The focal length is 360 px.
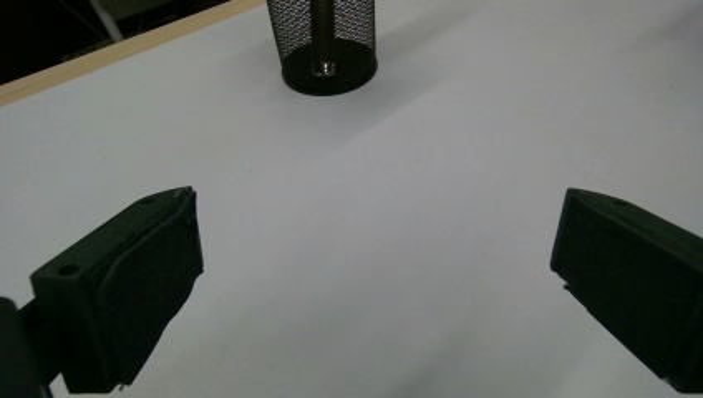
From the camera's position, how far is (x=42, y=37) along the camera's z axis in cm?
124.2

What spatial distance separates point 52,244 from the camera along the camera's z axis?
0.212m

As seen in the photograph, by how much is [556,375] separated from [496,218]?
8.3 cm

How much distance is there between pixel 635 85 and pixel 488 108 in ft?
0.383

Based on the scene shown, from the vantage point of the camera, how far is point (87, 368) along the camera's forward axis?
6.1 cm

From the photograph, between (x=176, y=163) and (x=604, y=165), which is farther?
(x=176, y=163)

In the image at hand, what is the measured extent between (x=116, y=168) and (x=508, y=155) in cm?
26.8

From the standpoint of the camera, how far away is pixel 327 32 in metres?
0.252

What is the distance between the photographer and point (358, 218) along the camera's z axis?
21.0cm

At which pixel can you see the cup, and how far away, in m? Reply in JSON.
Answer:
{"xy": [325, 45], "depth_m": 0.259}

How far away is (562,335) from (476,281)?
0.043 meters

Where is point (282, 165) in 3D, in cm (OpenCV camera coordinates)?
(-4.6, -2.3, 24.2)

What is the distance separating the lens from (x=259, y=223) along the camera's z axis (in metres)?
0.212

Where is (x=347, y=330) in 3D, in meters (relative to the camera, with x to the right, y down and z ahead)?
(-0.002, 0.062, 0.168)

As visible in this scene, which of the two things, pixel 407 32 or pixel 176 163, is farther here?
pixel 407 32

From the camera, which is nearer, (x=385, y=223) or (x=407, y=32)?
(x=385, y=223)

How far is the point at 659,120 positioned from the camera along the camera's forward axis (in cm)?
24.5

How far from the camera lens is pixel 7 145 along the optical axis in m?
0.278
